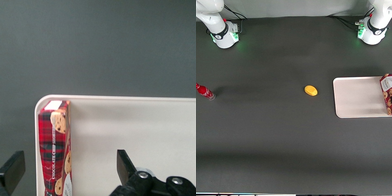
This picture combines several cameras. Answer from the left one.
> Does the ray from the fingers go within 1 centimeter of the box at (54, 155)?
Nope
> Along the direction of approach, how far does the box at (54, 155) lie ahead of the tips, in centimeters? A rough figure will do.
~3 centimeters
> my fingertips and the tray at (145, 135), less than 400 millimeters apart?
Yep
